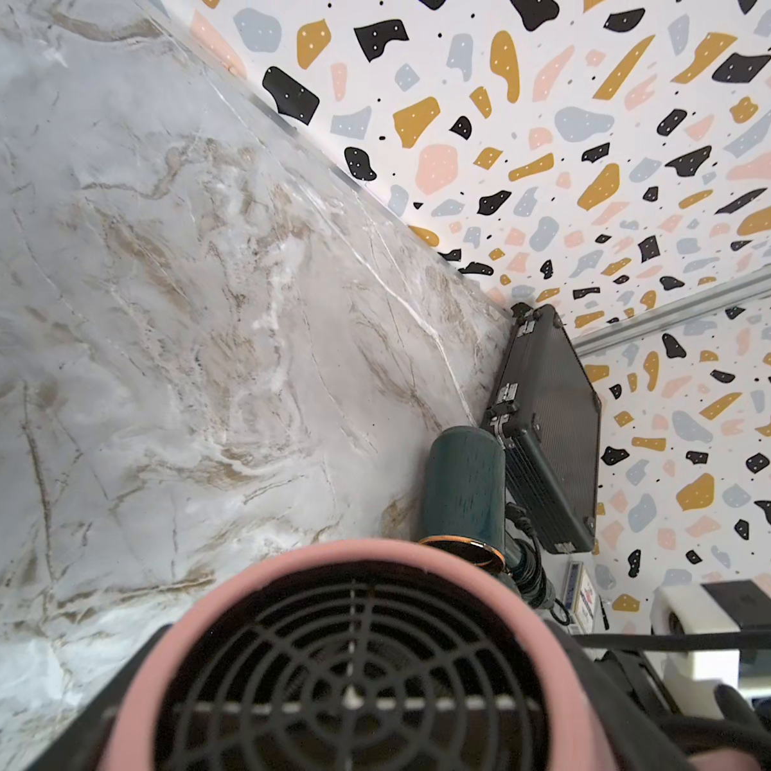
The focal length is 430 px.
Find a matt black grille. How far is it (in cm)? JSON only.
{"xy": [361, 667], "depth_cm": 7.3}
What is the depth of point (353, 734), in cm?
6.5
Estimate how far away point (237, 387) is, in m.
0.297
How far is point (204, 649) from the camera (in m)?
0.076
